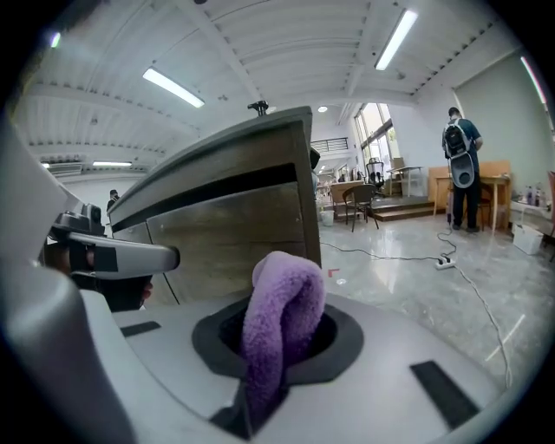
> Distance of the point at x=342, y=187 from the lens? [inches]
89.3 inches.
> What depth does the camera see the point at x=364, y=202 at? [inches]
67.9 inches.
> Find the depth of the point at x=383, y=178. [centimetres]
304.0 centimetres.
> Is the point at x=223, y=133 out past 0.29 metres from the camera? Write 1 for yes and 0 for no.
0
